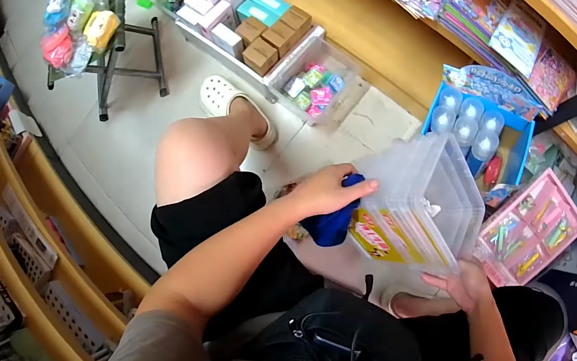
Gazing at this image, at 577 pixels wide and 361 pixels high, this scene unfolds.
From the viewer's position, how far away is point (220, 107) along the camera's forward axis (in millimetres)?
820

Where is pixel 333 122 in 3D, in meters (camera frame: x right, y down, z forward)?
(0.127, -0.166, 0.892)

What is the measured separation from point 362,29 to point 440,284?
710mm

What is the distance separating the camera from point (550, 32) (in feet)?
1.58

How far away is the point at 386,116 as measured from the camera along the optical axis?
89.2 centimetres

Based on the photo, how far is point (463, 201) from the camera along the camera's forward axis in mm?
533

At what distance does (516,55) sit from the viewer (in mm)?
446

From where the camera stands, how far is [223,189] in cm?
40.7

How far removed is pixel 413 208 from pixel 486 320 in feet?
0.71

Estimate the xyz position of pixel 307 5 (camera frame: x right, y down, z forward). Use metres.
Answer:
(0.042, -0.514, 0.843)

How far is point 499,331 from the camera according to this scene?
1.173 feet

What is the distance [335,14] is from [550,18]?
61.7 cm

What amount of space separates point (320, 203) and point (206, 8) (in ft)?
2.14

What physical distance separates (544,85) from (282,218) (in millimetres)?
560

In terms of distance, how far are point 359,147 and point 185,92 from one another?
0.56 m

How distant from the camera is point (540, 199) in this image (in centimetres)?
61.5

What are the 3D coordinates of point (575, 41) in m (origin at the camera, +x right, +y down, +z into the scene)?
(0.466, -0.225, 0.327)

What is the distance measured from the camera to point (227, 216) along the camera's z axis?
16.24 inches
